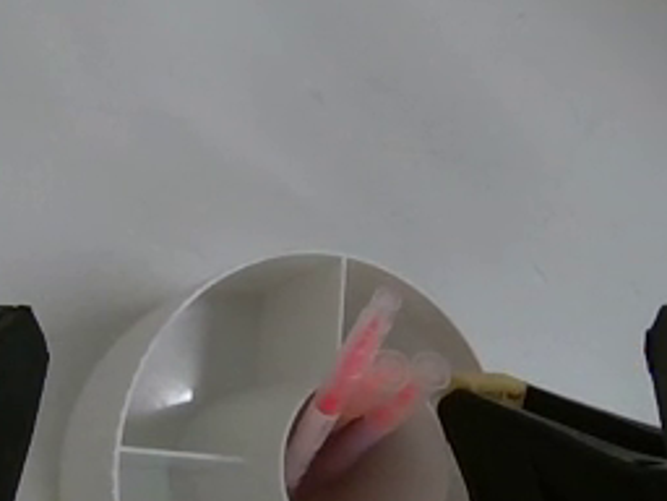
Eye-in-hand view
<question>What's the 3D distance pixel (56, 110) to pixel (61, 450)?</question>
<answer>13.6 cm</answer>
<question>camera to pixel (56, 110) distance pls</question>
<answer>42.0 cm</answer>
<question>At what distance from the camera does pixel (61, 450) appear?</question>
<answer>38.4 cm</answer>
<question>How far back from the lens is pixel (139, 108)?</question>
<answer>43.9 cm</answer>
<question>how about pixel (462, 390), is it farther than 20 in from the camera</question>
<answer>No</answer>
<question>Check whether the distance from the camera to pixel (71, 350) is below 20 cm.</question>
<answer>No</answer>
